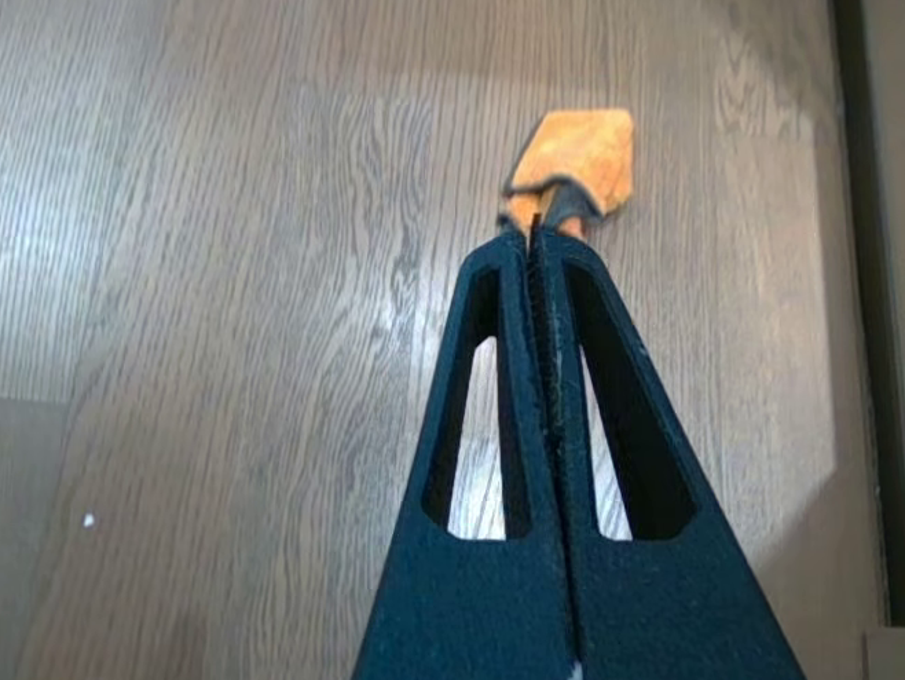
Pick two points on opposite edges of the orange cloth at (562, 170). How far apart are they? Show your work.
Actual size ≈ 10.1 cm
Edge pixels: (515, 170), (630, 170)
Size in pixels = 630 - 515 = 115 px
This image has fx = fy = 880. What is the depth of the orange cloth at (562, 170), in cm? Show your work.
Distance = focal length · actual size / size in pixels = 880 · 10.1 / 115 = 77.3 cm
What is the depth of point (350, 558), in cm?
65.9
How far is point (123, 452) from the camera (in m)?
0.666
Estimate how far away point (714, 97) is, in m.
0.831
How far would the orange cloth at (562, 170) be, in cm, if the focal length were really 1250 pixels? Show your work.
Distance = focal length · actual size / size in pixels = 1250 · 10.1 / 115 = 109.8 cm
